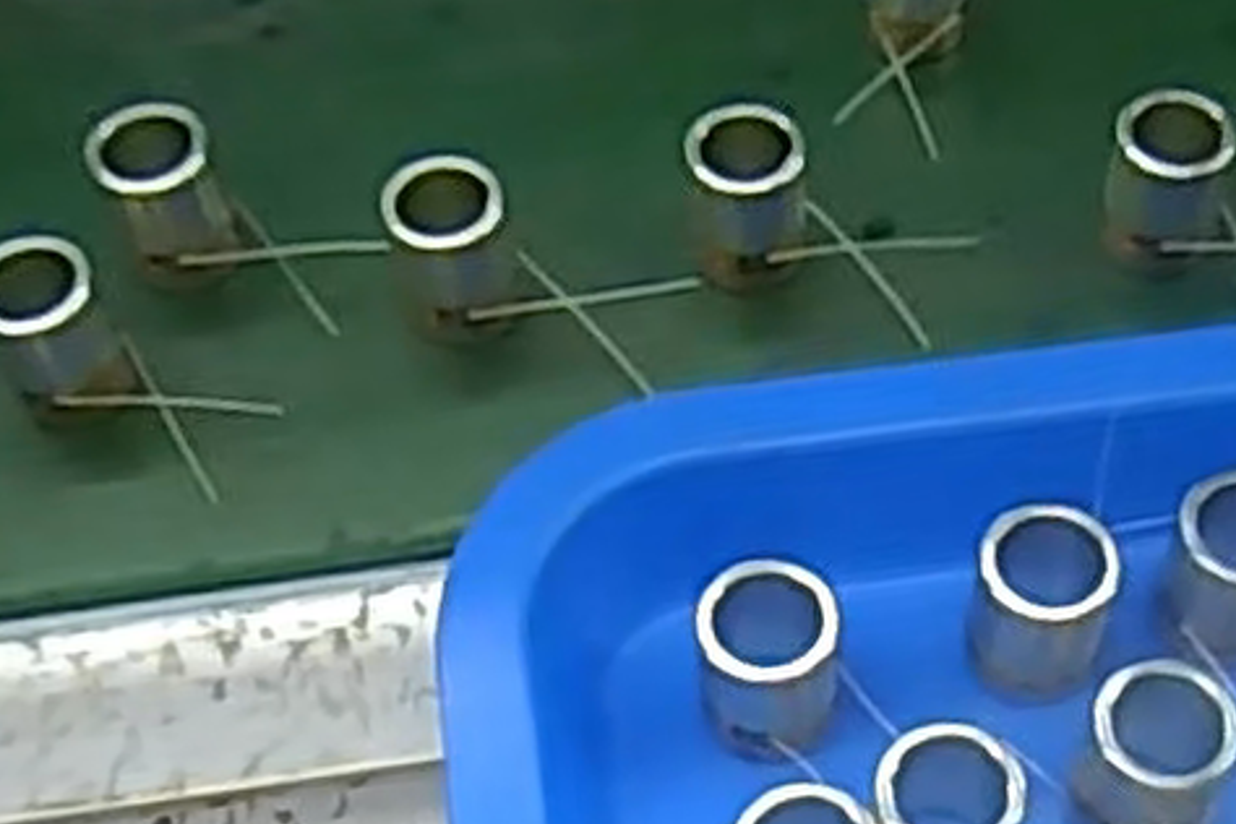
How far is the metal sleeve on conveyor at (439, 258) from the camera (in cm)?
37.1
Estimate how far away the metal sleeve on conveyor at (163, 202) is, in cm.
37.7
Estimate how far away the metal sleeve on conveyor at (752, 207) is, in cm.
37.8
